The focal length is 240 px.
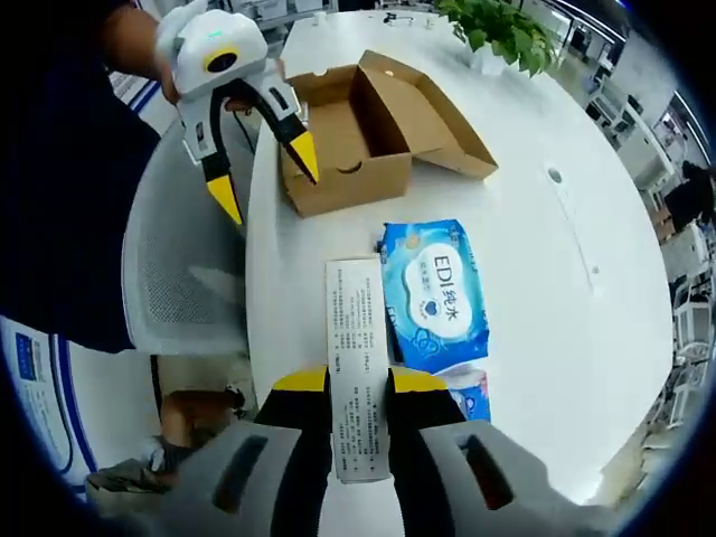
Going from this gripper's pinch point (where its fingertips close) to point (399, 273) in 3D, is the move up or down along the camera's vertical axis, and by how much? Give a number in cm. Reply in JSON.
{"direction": "up", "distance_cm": 4.5}

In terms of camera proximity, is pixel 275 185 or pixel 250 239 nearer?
pixel 250 239

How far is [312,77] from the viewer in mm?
351

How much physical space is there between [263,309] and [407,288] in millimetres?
189

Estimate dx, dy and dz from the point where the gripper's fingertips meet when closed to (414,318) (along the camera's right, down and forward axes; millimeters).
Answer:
(49, 3, 117)

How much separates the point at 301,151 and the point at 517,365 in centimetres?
36.1

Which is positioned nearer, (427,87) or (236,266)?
(236,266)

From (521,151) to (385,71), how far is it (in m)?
0.33

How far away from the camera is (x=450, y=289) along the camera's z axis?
251 mm

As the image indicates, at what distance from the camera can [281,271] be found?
0.31 m

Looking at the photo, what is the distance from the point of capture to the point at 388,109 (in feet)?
0.92

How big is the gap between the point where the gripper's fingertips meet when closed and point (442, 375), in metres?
0.13

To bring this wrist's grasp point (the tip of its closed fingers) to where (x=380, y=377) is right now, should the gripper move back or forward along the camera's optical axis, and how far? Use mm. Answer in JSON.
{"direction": "back", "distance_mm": 28}

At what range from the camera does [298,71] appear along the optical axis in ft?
1.68

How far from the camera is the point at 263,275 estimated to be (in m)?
0.31

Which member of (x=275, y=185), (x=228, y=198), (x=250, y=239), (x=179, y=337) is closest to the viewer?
(x=228, y=198)

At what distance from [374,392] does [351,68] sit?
513mm

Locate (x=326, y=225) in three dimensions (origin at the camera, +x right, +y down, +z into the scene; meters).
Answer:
(-0.046, -0.055, 0.328)

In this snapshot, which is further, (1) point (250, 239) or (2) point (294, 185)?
(1) point (250, 239)

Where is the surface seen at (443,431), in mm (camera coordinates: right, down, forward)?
(25, 49, 53)

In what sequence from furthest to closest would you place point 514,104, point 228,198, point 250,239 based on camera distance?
point 514,104, point 250,239, point 228,198

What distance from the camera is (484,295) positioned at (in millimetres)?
281

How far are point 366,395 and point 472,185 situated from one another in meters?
0.36

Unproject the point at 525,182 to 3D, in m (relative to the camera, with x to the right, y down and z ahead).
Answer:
(0.308, -0.151, 0.337)

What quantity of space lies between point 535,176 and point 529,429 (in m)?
0.45

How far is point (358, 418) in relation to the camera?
9.3cm

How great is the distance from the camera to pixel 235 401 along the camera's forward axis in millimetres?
774
